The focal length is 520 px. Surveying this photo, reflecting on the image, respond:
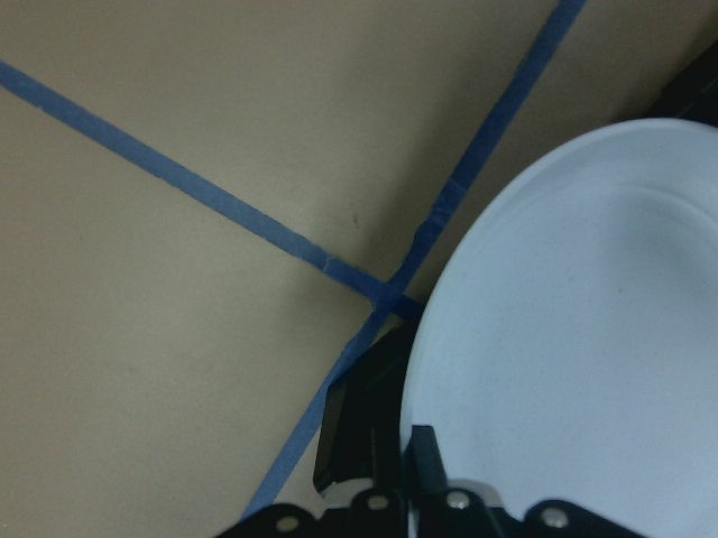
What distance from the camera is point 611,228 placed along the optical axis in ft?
0.617

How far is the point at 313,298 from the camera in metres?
0.234

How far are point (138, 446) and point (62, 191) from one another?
12.3cm

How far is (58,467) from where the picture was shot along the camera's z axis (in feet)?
0.814

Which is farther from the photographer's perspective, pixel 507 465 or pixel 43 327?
pixel 43 327

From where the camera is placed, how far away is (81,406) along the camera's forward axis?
0.795 feet

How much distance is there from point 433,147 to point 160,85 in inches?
4.65

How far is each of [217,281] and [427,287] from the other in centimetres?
9.5

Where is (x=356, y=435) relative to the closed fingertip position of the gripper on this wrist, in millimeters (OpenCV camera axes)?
(-15, 8, 45)

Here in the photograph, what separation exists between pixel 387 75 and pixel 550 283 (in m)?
0.108

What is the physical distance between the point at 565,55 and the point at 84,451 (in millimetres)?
282

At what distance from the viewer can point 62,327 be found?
0.774ft

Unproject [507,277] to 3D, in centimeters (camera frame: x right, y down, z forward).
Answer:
(5.0, 0.3, 18.1)

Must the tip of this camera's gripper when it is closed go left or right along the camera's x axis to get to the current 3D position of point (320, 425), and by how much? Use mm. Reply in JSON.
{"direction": "left", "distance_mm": 33}

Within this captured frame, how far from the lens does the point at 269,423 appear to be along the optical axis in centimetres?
24.5

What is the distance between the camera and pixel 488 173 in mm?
225

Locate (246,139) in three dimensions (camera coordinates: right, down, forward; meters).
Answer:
(-0.050, -0.055, 0.222)

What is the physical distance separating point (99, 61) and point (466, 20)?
15.4 centimetres

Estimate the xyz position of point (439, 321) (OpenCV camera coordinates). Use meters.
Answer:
(0.026, 0.018, 0.176)

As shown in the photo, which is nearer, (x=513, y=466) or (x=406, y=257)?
(x=513, y=466)

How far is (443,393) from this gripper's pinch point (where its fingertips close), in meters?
0.030

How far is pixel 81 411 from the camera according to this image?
0.243 metres

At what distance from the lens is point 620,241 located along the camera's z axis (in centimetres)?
19.0

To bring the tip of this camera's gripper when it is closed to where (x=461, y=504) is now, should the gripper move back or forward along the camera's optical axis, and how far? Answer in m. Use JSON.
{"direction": "back", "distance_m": 0.049}
